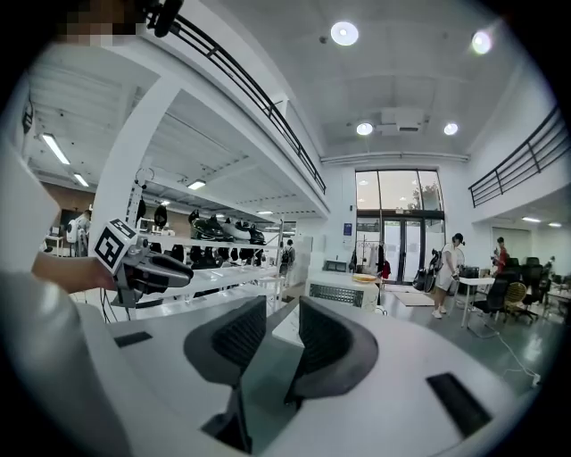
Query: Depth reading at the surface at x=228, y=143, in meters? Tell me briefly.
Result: 1.75m, roughly.
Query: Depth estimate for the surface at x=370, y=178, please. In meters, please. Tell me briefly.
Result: It's about 4.71m away.
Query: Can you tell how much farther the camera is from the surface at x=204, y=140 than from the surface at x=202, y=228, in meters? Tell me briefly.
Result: Approximately 0.37m.
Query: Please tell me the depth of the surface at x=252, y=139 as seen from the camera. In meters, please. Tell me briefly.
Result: Somewhere near 1.47m.
